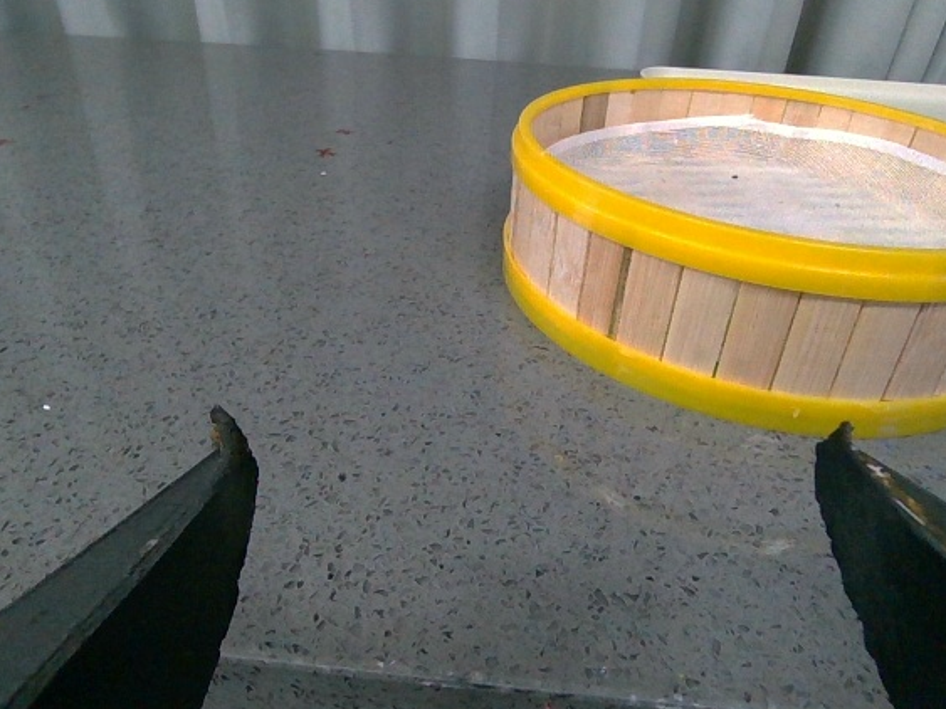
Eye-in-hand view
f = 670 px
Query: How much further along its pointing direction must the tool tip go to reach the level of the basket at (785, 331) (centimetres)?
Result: Around 9.9 centimetres.
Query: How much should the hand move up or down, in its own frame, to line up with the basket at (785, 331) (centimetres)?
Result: Down 3.6 centimetres.
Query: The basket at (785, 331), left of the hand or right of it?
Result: Right.
